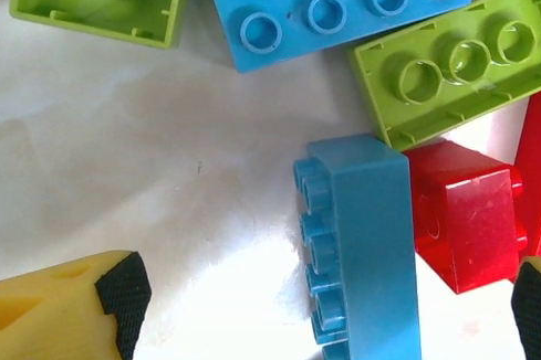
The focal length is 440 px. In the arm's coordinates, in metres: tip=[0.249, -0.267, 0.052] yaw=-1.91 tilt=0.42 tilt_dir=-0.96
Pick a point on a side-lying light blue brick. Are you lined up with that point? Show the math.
Side-lying light blue brick: at (361, 257)
Spot straight below the gripper: (313, 246)
Error right in the image ≈ 0.010 m
Error up in the image ≈ -0.001 m
Image right, in the arm's axes = (cos(yaw), sin(yaw)) = (cos(-1.91), sin(-1.91)) = (-0.333, -0.943)
Image up, in the arm's axes = (-sin(yaw), cos(yaw)) = (0.943, -0.333)
Move = error right × image right + error up × image up = 0.010 × (-0.333, -0.943) + (-0.001) × (0.943, -0.333) = (-0.004, -0.009) m
Target = tip + move = (0.249, -0.267) + (-0.004, -0.009) = (0.245, -0.276) m
Length of the move = √((-0.004)² + (-0.009)²) = 0.010 m
Lined up (within 0.02 m)? 0.010 < 0.02, so yes
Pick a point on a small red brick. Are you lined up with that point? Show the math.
Small red brick: at (467, 213)
Spot straight below the gripper: (313, 246)
Error right in the image ≈ 0.037 m
Error up in the image ≈ 0.008 m
Image right, in the arm's axes = (cos(yaw), sin(yaw)) = (cos(-1.91), sin(-1.91)) = (-0.333, -0.943)
Image up, in the arm's axes = (-sin(yaw), cos(yaw)) = (0.943, -0.333)
Move = error right × image right + error up × image up = 0.037 × (-0.333, -0.943) + 0.008 × (0.943, -0.333) = (-0.005, -0.038) m
Target = tip + move = (0.249, -0.267) + (-0.005, -0.038) = (0.244, -0.305) m
Length of the move = √((-0.005)² + (-0.038)²) = 0.038 m
Lined up (within 0.02 m)? 0.038 ≥ 0.02, so no
